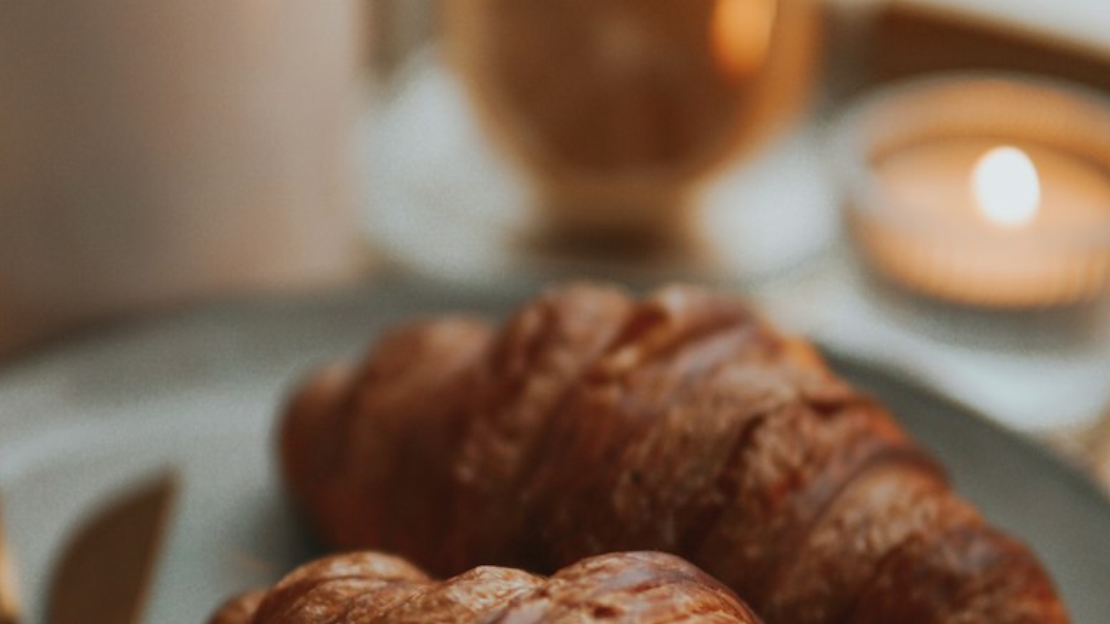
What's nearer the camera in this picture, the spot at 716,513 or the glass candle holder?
spot at 716,513
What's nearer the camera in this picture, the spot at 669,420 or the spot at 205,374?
spot at 669,420
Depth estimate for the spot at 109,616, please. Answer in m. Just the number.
0.488
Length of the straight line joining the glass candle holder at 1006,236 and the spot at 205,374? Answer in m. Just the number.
0.137
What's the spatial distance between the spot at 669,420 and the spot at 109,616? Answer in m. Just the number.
0.089
